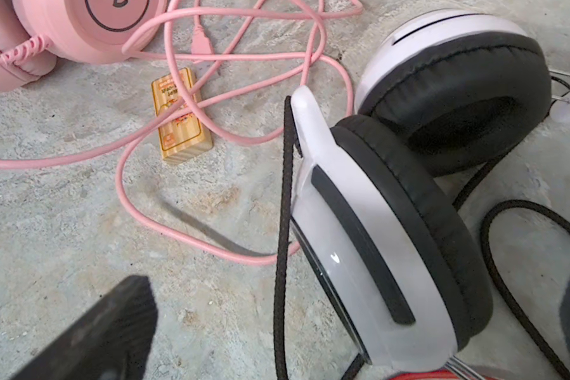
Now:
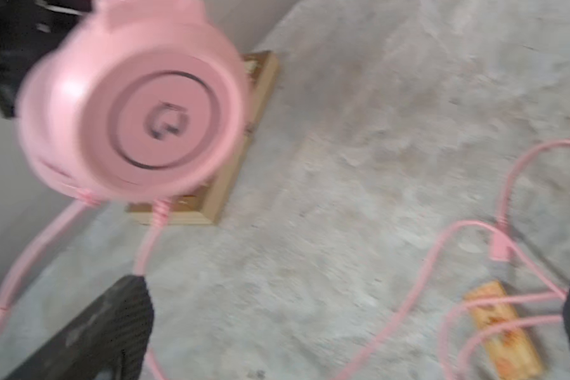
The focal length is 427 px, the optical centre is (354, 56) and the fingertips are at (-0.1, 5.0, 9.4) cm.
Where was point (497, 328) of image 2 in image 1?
[174, 108]
